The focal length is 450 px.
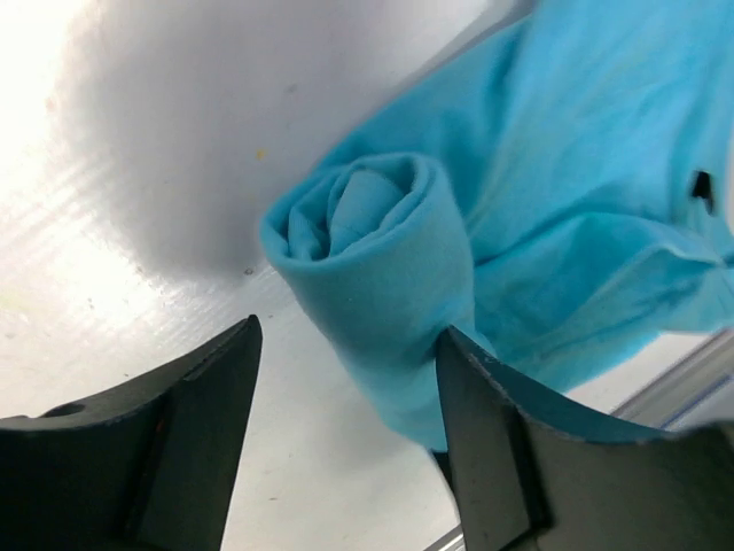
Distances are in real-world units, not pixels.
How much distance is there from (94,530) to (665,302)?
253 millimetres

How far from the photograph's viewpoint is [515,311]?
209mm

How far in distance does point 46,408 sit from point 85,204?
83 millimetres

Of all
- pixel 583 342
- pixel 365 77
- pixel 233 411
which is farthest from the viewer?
pixel 583 342

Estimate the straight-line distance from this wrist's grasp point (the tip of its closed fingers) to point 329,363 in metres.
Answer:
0.059

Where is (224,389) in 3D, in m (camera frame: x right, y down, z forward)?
(-0.035, 0.028, 0.112)

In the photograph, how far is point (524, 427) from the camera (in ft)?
0.230

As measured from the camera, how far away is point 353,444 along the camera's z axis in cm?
24.2

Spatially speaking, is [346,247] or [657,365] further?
[657,365]

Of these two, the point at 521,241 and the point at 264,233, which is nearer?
the point at 264,233

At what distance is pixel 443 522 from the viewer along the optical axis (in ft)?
1.088

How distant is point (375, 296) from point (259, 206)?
5.4cm

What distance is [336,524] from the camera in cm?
27.8

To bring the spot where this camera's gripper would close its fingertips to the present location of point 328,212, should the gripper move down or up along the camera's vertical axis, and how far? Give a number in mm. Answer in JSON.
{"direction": "up", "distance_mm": 38}

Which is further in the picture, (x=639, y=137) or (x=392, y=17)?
(x=639, y=137)

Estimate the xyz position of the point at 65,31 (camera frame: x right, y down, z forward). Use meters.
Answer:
(-0.075, -0.062, 0.111)

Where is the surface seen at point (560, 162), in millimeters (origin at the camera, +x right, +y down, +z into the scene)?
(79, -47, 181)

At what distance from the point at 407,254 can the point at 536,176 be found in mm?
84

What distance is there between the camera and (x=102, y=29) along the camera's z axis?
11.3 centimetres

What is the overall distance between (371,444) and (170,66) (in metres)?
0.204

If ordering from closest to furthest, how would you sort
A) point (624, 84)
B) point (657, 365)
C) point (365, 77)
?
point (365, 77), point (624, 84), point (657, 365)

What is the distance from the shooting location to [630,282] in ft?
0.708

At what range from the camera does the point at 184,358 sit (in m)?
0.107

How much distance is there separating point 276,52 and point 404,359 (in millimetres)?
102

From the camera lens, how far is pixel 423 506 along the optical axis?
0.307 m

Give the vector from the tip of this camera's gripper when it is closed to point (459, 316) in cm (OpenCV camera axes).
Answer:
(3.8, -0.5, 0.3)

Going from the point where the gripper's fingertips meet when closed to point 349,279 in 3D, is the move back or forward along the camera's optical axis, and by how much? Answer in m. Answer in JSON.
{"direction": "back", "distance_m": 0.025}
